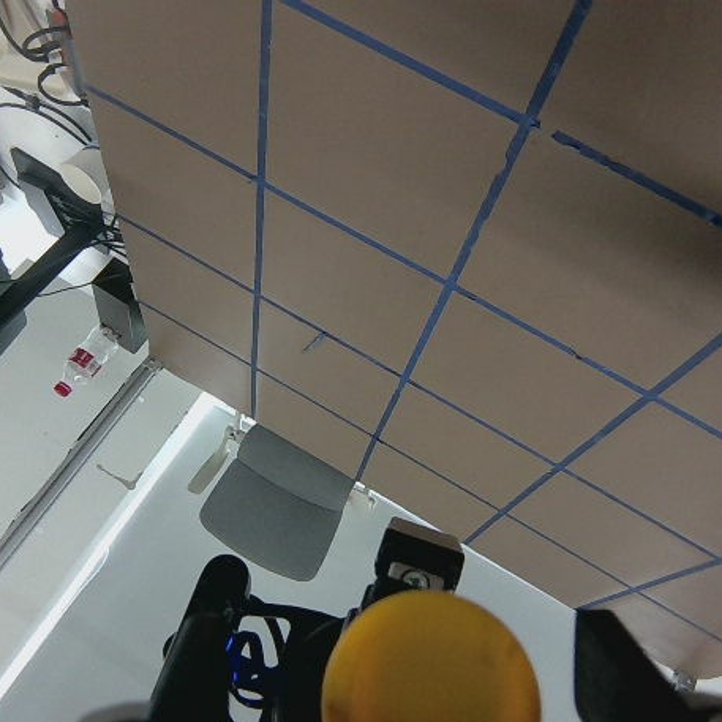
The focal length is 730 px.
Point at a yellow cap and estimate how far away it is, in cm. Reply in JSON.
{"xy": [428, 678], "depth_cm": 16.1}
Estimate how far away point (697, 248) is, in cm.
59.2
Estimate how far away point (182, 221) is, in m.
0.978
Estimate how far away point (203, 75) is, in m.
0.728
